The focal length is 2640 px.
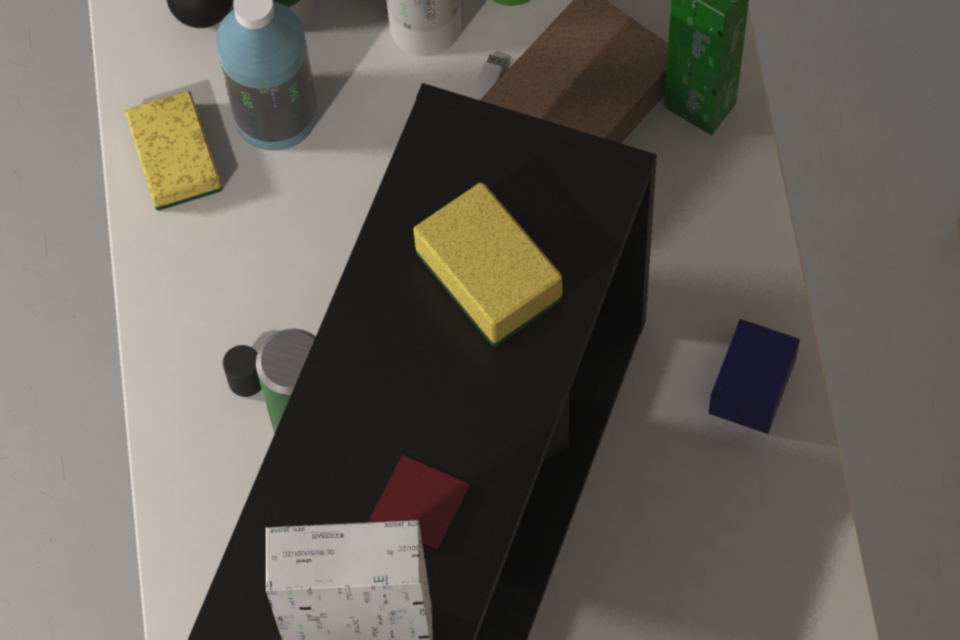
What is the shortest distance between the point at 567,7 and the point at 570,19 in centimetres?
1.2

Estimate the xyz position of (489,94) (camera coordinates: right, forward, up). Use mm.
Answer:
(8, 2139, 182)

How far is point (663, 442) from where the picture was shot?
2055 millimetres

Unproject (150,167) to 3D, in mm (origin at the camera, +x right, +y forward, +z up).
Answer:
(-266, 2139, 123)

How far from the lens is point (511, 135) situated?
1848mm

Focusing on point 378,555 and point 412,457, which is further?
point 412,457

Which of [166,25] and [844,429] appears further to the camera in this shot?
[844,429]

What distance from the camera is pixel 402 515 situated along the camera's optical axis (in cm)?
173.2

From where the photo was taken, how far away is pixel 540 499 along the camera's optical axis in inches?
79.74

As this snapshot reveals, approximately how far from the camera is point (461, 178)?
1836 millimetres

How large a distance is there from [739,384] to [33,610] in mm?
1103

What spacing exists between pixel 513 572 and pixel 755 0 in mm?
1306

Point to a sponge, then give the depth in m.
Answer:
(488, 264), 1.765 m

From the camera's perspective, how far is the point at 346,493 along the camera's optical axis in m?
1.74

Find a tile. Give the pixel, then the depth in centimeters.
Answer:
(421,500), 173.6 centimeters

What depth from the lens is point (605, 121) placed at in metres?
2.12

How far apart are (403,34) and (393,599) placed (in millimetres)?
732

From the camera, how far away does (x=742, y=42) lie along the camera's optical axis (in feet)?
6.83

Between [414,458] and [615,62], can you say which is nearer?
[414,458]
